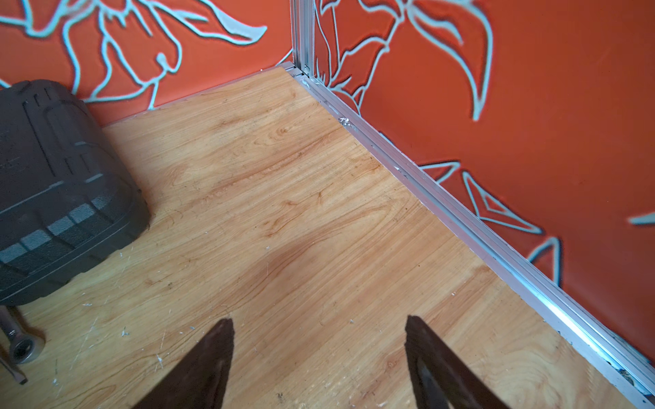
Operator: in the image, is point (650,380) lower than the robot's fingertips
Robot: Yes.
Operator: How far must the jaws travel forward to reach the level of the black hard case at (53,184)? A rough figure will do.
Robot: 13 cm.
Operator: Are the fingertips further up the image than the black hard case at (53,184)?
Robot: No.
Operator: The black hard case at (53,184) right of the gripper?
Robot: No.
